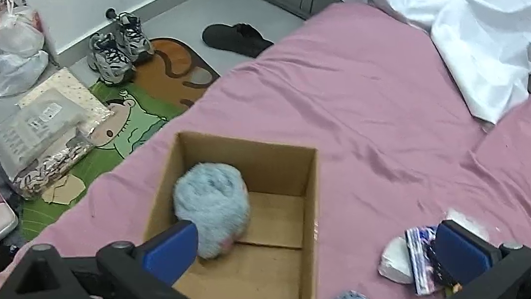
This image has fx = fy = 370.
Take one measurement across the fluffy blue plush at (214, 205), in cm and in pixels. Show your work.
Real span ≈ 8.8 cm
Opposite edges: (192, 166), (235, 241)
Span in the image = √((235 − 192)² + (241 − 166)²) = 86 px
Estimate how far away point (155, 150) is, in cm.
43.9
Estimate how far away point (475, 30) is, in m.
0.720
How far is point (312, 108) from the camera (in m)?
0.513
